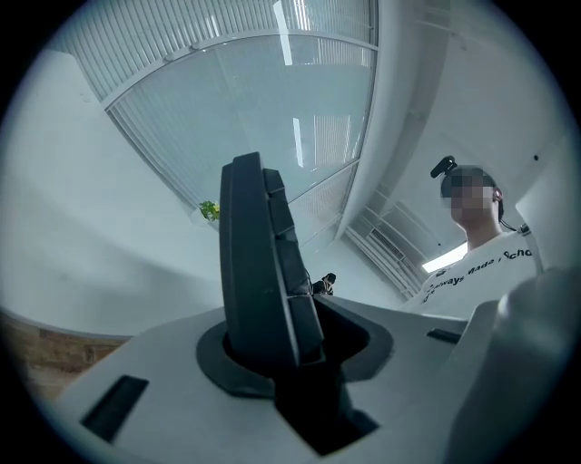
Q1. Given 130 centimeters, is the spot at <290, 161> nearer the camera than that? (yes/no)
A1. yes

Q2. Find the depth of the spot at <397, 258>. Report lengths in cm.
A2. 225.2

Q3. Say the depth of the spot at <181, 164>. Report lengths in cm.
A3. 48.6

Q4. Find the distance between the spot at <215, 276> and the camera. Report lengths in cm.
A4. 51.8

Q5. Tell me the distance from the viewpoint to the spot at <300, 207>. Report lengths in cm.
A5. 132.9

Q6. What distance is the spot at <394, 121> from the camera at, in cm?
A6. 108.4

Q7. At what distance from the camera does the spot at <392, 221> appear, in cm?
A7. 234.0

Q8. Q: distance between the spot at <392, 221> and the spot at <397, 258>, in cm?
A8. 73.7

